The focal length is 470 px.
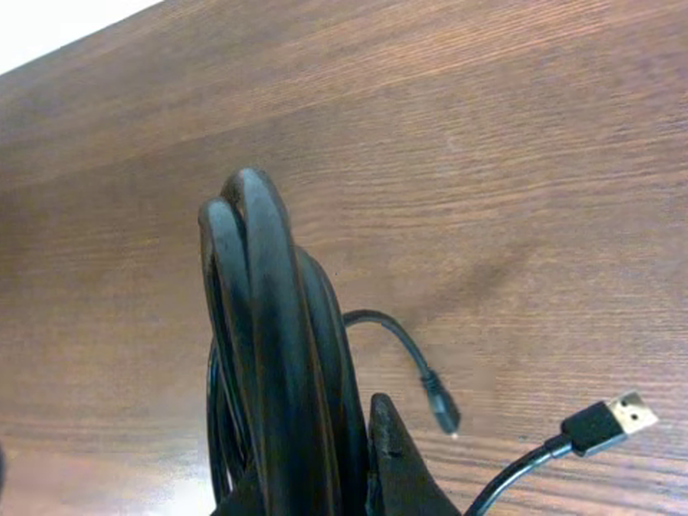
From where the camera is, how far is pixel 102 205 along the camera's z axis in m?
0.448

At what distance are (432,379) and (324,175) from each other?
0.163m

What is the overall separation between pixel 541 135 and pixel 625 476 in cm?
19.8

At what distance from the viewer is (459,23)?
0.313 metres

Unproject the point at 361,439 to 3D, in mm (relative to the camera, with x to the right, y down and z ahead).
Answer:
(3, 29, 74)

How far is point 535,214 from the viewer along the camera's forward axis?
0.283m

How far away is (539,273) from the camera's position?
27.9 cm

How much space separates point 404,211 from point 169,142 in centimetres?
23.4

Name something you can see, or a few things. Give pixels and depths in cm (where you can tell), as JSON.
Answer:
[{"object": "cables", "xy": [277, 344]}, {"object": "USB plug", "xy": [615, 420]}, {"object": "smaller plug", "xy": [446, 416], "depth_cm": 29.4}]

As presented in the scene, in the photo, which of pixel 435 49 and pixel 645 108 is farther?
pixel 435 49

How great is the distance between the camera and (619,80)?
27.0 cm

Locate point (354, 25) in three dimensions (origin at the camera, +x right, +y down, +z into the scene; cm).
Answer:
(0.8, -17.5, 34.7)

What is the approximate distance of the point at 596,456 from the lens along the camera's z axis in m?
0.258

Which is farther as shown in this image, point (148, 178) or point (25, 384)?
point (25, 384)

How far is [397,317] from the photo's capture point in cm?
31.3

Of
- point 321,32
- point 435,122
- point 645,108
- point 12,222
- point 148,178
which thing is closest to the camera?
point 645,108

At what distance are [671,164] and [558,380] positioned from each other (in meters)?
0.135

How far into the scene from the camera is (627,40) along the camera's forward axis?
0.271 m
